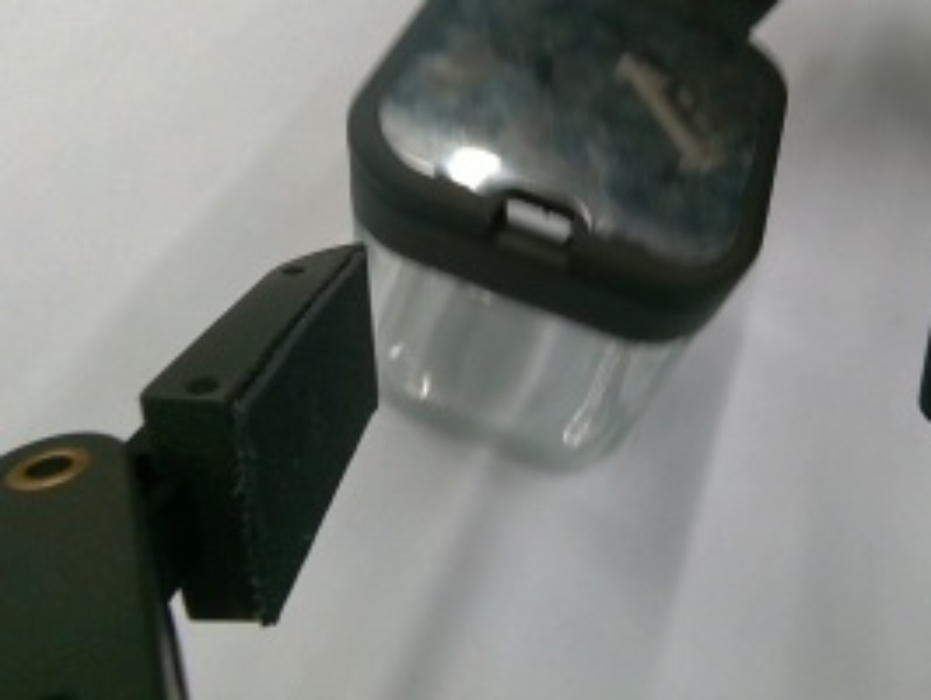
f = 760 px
**Question:** Could you tell me whether the container would fit into a gap 0.05 m wide?
**Answer:** No.

**Question:** What is the distance between the camera and the container? Report lengths in metres. Roughly is fine. Number only.
**Answer:** 0.14

**Question:** real length of the container? Report lengths in metres. Roughly is fine. Number only.
**Answer:** 0.11

